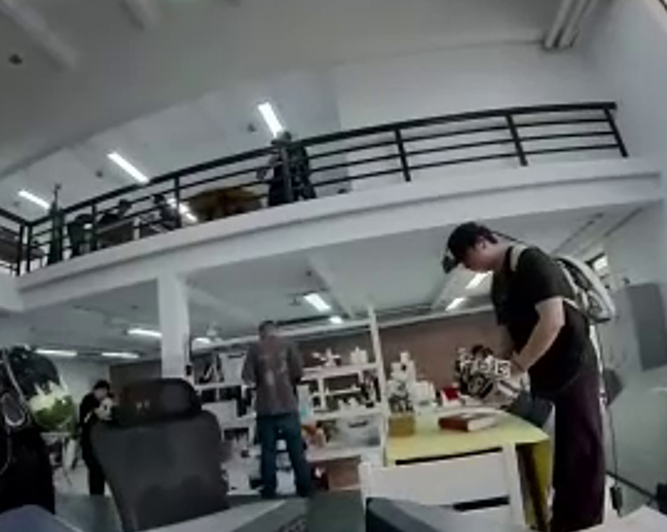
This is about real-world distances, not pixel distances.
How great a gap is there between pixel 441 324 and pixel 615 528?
765.1cm

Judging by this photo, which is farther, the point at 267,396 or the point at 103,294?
the point at 103,294

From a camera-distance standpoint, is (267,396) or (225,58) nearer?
(267,396)

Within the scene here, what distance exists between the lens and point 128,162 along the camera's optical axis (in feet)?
22.067

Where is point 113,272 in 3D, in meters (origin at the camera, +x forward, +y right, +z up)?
(3.941, -2.499, -0.021)

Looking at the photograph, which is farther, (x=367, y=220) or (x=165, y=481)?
(x=367, y=220)

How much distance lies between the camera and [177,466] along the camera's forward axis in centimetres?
123.2

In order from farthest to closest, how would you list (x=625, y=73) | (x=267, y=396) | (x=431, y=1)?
(x=431, y=1) → (x=625, y=73) → (x=267, y=396)

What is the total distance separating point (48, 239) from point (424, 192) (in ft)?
17.086

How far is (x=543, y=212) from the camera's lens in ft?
11.373

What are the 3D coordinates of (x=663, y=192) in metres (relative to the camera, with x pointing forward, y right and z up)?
(3.244, 3.481, 0.891)

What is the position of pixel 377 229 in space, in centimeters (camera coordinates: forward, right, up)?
(358.3, 41.4, 34.9)

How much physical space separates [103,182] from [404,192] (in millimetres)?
6585

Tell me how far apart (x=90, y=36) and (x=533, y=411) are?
691.2 cm

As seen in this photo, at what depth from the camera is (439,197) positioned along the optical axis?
11.589 ft

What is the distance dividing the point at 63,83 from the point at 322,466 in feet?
21.727

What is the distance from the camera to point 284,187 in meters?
4.111

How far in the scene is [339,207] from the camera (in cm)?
359.1

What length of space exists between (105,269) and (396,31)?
4.598m

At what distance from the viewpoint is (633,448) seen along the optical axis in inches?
84.17

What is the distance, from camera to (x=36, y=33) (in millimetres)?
4113

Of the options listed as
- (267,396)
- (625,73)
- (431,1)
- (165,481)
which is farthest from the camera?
(431,1)

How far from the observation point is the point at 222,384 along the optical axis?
3579 mm
